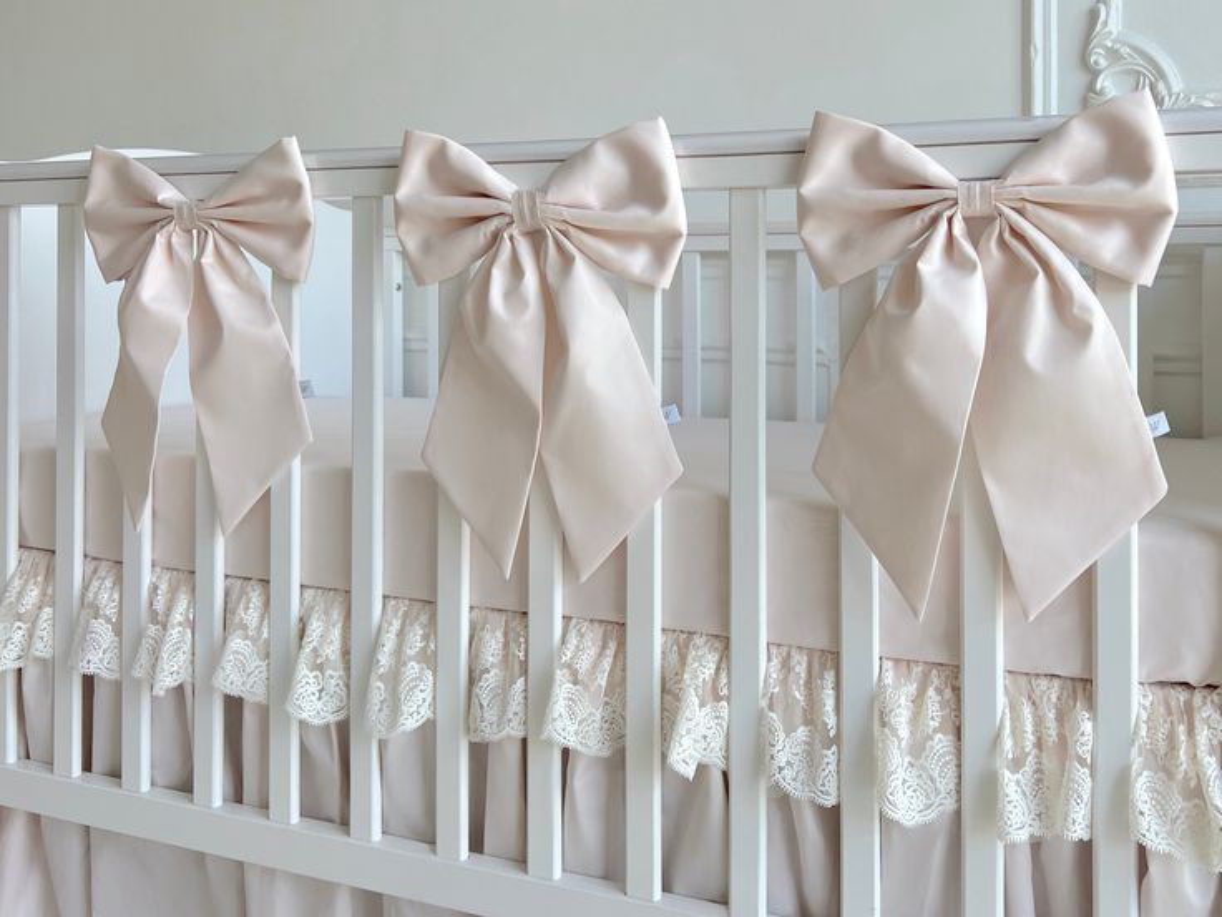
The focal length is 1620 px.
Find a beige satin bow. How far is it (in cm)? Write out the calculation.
Pixel: (993, 338)
Endpoints: (993, 183), (1023, 607)
Span in pixels = √((1023 − 993)² + (607 − 183)²) = 425 px
Physical span ≈ 27.1 cm
Depth = focal length × physical span / span in pixels = 1620 × 27.1 / 425 = 103.3 cm
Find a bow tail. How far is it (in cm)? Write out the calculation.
Pixel: (909, 409)
Endpoints: (909, 605), (942, 220)
Span in pixels = √((942 − 909)² + (605 − 220)²) = 386 px
Physical span ≈ 25.1 cm
Depth = focal length × physical span / span in pixels = 1620 × 25.1 / 386 = 105.3 cm
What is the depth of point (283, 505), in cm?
127.0
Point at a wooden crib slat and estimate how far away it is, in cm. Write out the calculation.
Pixel: (364, 502)
Endpoints: (364, 836), (369, 198)
Span in pixels = √((369 − 364)² + (836 − 198)²) = 638 px
Physical span ≈ 48.9 cm
Depth = focal length × physical span / span in pixels = 1620 × 48.9 / 638 = 124.2 cm
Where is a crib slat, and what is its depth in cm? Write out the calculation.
Pixel: (749, 554)
Endpoints: (749, 190), (749, 912)
Span in pixels = 912 − 190 = 722 px
Physical span ≈ 50.7 cm
Depth = focal length × physical span / span in pixels = 1620 × 50.7 / 722 = 113.8 cm
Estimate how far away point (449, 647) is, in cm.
122.1
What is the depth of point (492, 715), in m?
1.214
